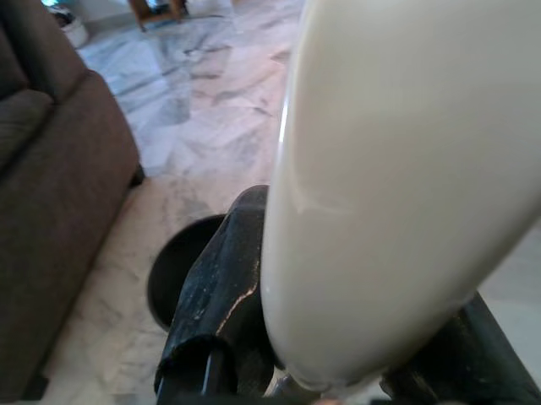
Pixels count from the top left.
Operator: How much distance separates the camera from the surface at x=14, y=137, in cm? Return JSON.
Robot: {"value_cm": 80.9}
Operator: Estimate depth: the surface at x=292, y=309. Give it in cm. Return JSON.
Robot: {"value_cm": 6.6}
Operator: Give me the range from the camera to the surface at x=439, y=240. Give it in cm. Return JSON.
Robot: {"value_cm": 5.5}
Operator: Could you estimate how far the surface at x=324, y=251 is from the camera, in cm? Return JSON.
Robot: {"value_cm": 5.9}
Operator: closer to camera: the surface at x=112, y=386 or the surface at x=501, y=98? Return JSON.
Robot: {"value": "surface at x=501, y=98"}
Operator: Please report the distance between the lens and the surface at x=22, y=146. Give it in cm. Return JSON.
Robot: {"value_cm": 82.2}
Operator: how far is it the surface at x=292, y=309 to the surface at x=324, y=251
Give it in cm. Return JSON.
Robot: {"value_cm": 1.5}
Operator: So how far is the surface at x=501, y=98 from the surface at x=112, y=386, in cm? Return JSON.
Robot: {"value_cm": 101.2}
